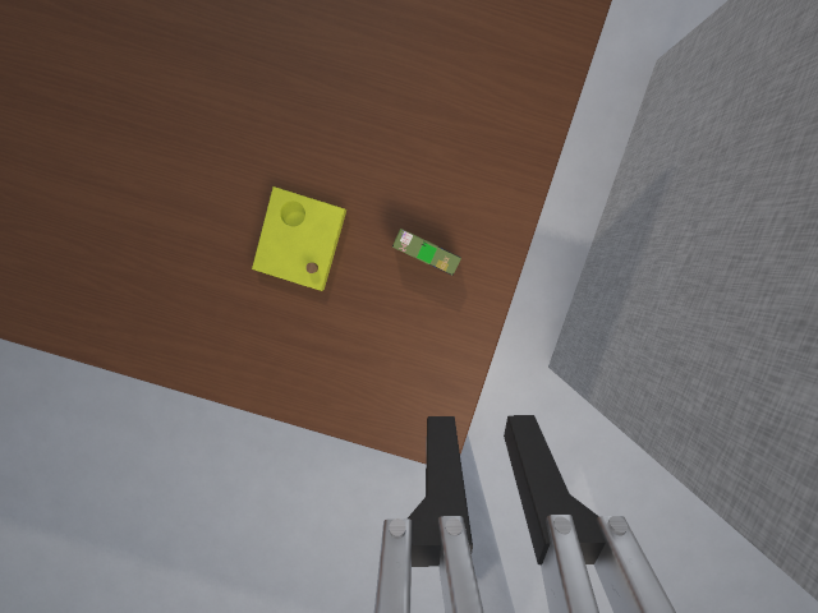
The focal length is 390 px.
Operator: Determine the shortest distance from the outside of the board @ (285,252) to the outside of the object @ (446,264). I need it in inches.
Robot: 1.8 inches
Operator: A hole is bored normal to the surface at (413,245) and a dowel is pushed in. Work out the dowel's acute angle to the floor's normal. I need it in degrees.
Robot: 0°
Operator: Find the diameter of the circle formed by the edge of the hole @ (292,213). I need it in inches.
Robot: 0.8 inches
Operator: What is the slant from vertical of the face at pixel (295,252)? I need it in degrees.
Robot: 90°
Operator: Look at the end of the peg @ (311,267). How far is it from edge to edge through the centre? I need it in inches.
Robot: 0.3 inches
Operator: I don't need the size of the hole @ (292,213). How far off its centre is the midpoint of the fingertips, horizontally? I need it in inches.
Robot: 6.2 inches
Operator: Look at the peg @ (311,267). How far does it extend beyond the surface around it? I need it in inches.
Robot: 0.3 inches
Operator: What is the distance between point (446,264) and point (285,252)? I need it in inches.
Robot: 5.1 inches
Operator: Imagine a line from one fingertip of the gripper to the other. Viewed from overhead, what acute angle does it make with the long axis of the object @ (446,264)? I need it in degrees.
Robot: 26°
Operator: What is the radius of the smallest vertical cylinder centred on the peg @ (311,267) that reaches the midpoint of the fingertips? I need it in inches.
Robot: 4.8 inches
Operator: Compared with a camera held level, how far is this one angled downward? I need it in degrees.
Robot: 83°
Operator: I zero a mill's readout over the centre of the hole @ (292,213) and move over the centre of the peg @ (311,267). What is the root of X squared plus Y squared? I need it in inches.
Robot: 1.8 inches
